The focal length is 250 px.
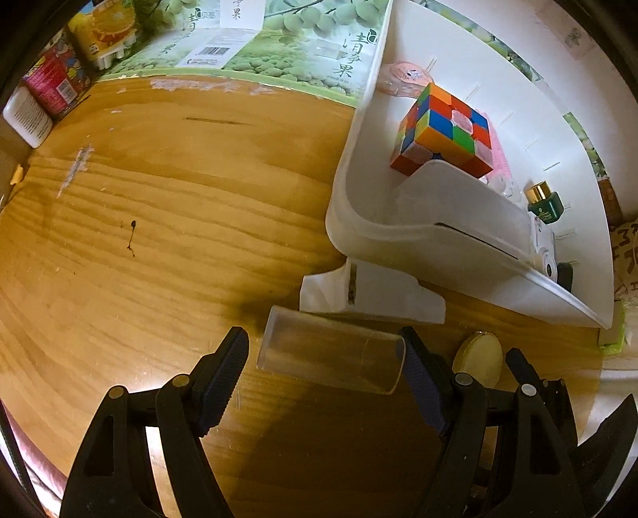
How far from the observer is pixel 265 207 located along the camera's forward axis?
5.77 inches

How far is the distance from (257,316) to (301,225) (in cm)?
6.1

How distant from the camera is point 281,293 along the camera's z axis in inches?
5.52

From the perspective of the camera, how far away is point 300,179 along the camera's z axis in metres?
0.15

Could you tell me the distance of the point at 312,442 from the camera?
12.7cm

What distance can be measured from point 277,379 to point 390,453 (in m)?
0.10

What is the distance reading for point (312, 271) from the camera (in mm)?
145

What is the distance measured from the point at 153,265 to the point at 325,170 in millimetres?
129

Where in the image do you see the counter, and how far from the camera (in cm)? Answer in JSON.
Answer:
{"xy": [159, 222], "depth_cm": 13.3}

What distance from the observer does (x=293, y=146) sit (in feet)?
0.52

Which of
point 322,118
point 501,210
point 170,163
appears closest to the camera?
point 501,210

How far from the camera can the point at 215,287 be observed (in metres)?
0.13

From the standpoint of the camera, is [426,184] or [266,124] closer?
[426,184]

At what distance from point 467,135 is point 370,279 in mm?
119

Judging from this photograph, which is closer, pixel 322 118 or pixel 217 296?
pixel 217 296

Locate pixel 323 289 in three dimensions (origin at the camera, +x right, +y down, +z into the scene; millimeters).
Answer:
(2, 10, 111)

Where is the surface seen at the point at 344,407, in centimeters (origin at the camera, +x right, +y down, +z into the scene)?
(1.5, 8.8, 13.5)

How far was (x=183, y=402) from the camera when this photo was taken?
0.06m
